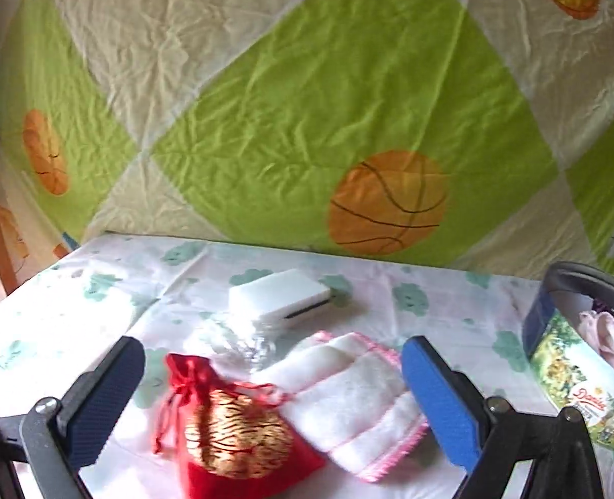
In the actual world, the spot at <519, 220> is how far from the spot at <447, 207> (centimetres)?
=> 12.6
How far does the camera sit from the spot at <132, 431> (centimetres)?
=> 15.7
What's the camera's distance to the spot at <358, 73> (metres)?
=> 0.286
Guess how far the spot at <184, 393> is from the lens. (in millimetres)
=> 174
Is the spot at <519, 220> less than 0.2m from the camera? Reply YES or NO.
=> NO
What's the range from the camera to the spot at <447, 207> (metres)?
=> 0.353
